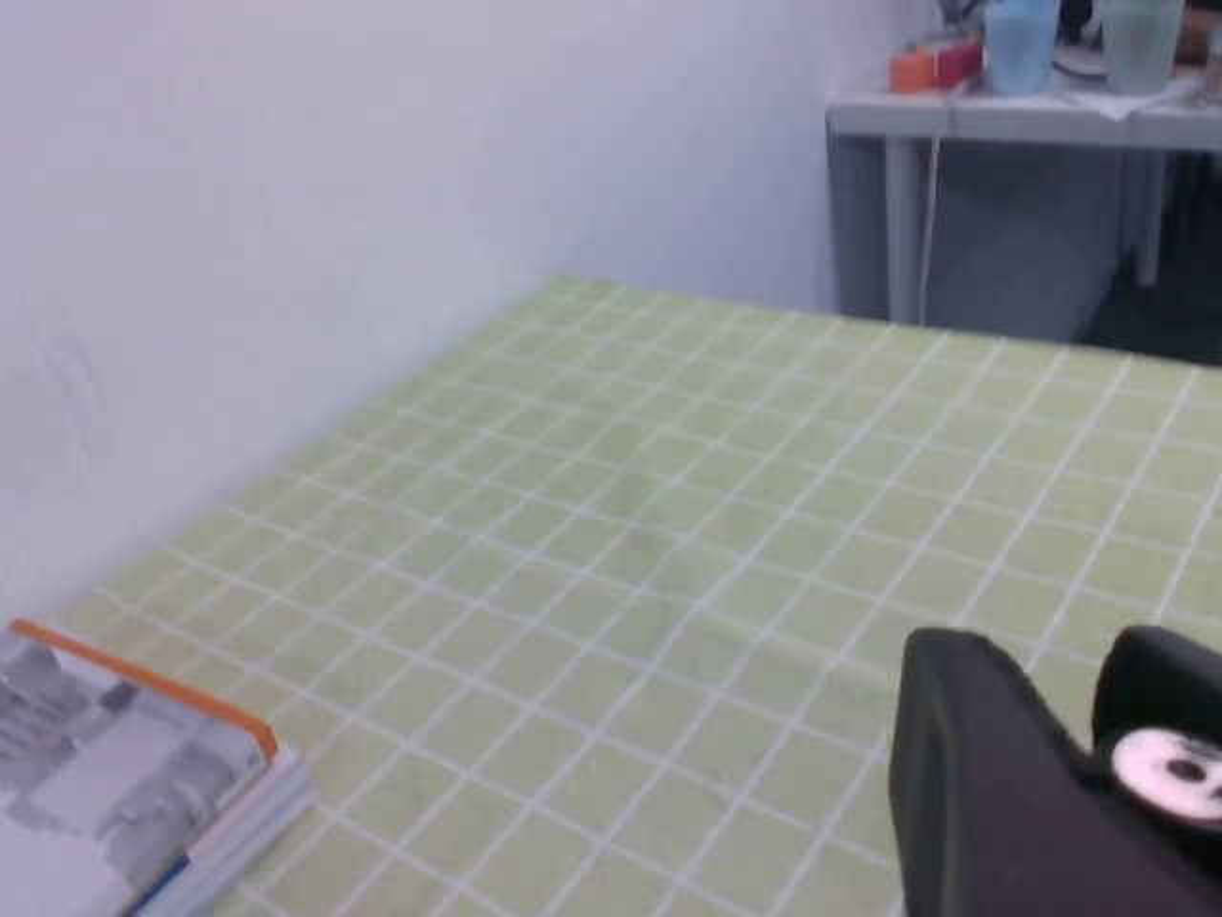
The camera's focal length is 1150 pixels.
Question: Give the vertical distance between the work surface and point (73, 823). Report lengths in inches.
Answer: 2.4

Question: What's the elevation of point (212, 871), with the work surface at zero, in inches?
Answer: 0.9

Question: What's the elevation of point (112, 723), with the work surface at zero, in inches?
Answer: 2.4

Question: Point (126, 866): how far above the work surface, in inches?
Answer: 2.3

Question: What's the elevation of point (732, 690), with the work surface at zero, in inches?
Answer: 0.0

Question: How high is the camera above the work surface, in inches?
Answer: 15.7

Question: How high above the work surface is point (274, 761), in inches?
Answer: 1.5

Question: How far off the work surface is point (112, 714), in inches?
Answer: 2.4

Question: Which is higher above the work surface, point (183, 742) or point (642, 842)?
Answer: point (183, 742)

